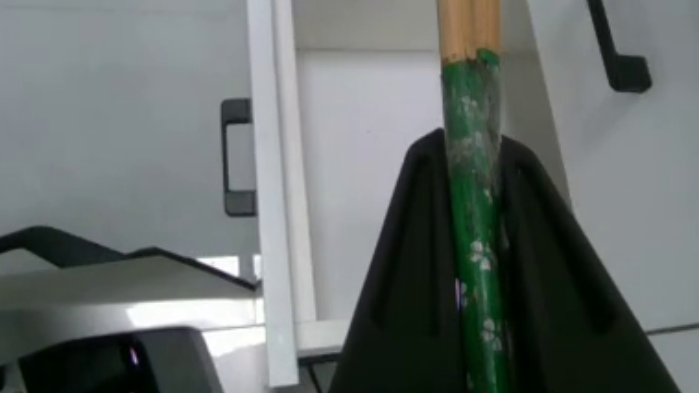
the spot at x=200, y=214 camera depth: 92.8 centimeters
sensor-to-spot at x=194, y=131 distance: 96.1 centimeters
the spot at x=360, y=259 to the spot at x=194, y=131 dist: 48.2 centimeters
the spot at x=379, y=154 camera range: 61.1 centimeters
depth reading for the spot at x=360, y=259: 58.1 centimeters
